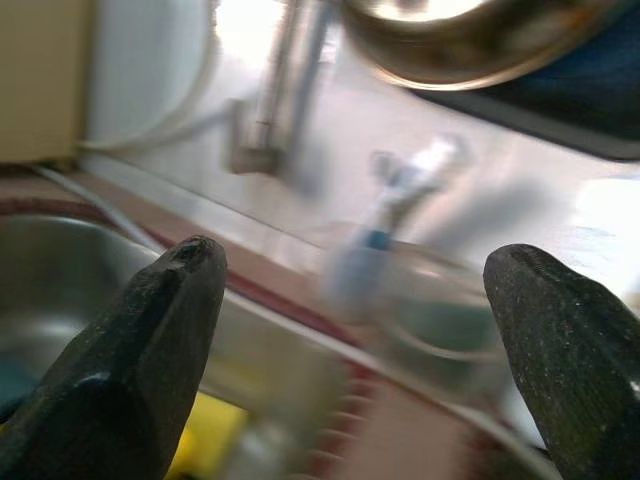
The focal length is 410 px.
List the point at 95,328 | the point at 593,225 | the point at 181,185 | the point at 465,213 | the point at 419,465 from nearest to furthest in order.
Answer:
the point at 95,328 → the point at 419,465 → the point at 593,225 → the point at 465,213 → the point at 181,185

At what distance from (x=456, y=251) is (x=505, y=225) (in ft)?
0.162

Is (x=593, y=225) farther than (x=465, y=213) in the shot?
No

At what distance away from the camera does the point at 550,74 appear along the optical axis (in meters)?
0.286

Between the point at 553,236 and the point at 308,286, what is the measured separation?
23.9 centimetres

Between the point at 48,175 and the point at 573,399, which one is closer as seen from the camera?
the point at 573,399

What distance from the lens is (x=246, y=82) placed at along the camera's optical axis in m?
0.443

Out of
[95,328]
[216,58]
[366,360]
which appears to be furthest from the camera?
[216,58]

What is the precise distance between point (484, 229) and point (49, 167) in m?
0.528

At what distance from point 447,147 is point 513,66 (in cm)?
7.2

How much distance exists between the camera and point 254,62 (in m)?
0.436

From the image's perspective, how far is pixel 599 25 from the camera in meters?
0.257

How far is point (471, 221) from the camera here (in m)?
0.373

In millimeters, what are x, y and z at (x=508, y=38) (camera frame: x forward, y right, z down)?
(276, 130, -134)

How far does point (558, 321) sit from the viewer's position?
0.240ft

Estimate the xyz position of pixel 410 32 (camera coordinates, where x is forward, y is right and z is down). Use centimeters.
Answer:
(29.7, 6.7, -14.9)

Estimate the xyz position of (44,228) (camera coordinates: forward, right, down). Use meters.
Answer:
(0.430, -0.298, -0.004)

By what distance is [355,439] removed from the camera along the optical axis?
0.808 feet

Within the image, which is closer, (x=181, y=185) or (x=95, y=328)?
(x=95, y=328)

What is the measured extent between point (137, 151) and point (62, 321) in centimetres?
22.6

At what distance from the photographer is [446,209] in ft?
1.245

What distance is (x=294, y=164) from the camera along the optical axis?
1.435 feet
